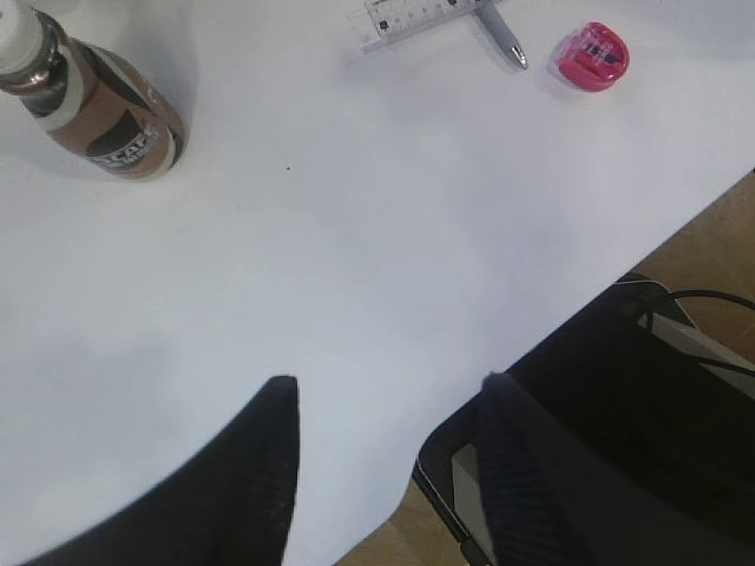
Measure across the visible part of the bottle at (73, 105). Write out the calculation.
Actual size ≈ 5.1 cm
Endpoints: (54, 139), (106, 50)
Apparent size = √((106 - 54)² + (139 - 50)²) = 103 px
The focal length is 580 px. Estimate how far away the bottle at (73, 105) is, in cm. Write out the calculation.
Distance from the camera = focal length · actual size / apparent size = 580 · 5.1 / 103 = 28.7 cm
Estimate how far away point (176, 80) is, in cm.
39.0
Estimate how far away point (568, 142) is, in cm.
39.3
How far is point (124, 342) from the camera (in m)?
0.376
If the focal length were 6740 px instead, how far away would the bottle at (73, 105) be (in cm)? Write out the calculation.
Distance from the camera = focal length · actual size / apparent size = 6740 · 5.1 / 103 = 333.7 cm
